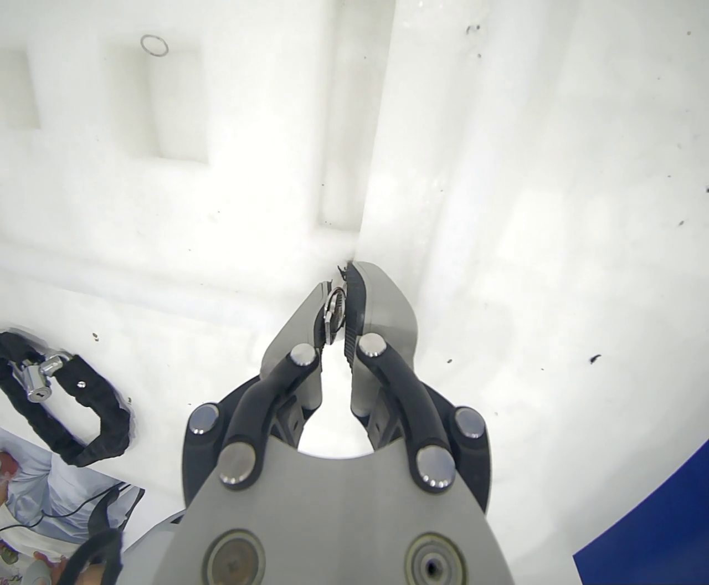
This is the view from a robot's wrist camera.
<question>Out of the spot at pixel <123, 414> and the spot at pixel <261, 180>, which one is the farther away?</question>
<answer>the spot at pixel <123, 414></answer>
<question>Out of the spot at pixel <591, 359> and the spot at pixel <564, 82>, which one is the farther away?</question>
<answer>the spot at pixel <591, 359></answer>
<question>Taking depth into account, what's the distance between the spot at pixel <560, 101> and the spot at pixel <591, 359>?</question>
<answer>about 157 mm</answer>
<question>how far is it the spot at pixel <123, 414> to the spot at pixel <375, 193></question>
<answer>about 338 mm</answer>
<question>How far is it from the spot at pixel <261, 180> over to the spot at pixel <378, 201>?</question>
<answer>about 58 mm</answer>
<question>How far is the spot at pixel <375, 193> from where the picture was taken?</question>
<answer>about 127 mm</answer>
<question>What's the z-distance of the spot at pixel <560, 101> from the camera?</question>
<answer>about 112 mm</answer>
